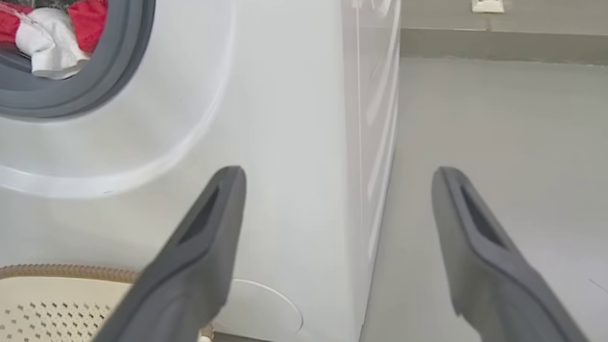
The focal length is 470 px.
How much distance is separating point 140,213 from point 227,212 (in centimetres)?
36.6

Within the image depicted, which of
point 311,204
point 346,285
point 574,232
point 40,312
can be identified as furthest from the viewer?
point 574,232

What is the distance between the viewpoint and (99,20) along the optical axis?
0.405 meters

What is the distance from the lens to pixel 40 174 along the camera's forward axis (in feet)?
1.494

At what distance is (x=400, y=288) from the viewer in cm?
58.6

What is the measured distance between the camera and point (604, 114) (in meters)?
0.800

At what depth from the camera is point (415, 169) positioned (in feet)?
2.428

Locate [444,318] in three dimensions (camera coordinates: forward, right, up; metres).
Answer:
(0.551, 0.158, -0.164)

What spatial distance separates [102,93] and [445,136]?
582 millimetres

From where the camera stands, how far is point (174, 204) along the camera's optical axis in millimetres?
411

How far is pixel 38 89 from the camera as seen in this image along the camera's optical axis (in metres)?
0.403

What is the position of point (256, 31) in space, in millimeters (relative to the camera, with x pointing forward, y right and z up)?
(280, -29, 85)

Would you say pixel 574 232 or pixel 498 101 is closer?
pixel 574 232

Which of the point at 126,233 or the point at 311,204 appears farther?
the point at 126,233

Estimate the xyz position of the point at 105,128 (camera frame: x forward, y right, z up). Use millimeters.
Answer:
(400, -167, 37)

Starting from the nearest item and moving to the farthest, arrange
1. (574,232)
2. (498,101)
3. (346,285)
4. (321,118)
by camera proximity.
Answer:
(321,118) → (346,285) → (574,232) → (498,101)

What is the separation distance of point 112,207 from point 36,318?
0.606 feet

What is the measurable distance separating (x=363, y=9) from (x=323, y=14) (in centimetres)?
6.4

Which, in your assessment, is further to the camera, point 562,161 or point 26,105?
point 562,161

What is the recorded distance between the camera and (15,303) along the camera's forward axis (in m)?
0.508

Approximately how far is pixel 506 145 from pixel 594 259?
0.234m

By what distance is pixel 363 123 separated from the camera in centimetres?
36.1

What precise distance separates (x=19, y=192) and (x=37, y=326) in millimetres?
159
